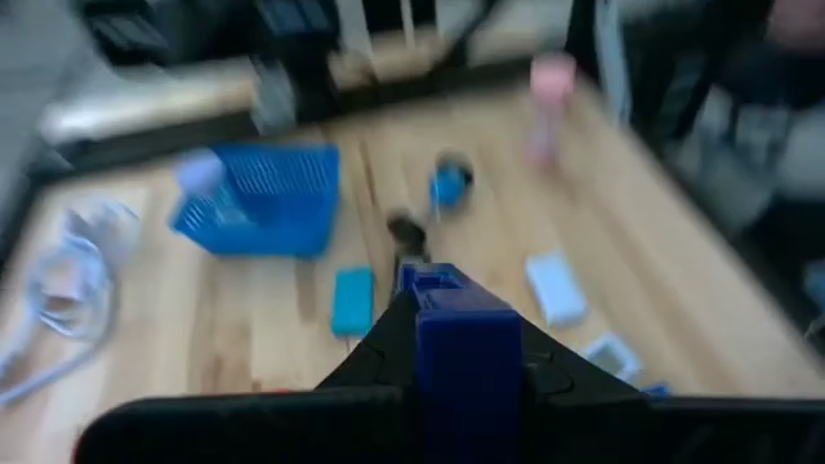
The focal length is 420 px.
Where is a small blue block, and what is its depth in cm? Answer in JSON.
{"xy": [351, 322], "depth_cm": 36.7}
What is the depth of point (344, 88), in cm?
58.9
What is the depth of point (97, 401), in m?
0.36
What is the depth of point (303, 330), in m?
0.38
